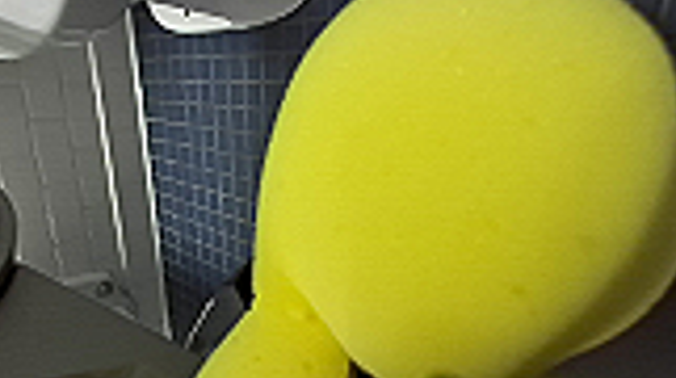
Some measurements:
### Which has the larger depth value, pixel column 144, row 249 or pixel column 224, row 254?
pixel column 144, row 249

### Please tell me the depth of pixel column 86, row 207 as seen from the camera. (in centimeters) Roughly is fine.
approximately 94 centimeters

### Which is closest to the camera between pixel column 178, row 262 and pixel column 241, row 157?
pixel column 241, row 157

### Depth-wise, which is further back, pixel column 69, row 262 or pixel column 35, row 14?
pixel column 69, row 262

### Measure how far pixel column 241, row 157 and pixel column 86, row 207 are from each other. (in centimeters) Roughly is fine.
approximately 49 centimeters

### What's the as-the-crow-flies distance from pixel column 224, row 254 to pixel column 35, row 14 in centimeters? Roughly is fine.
approximately 67 centimeters

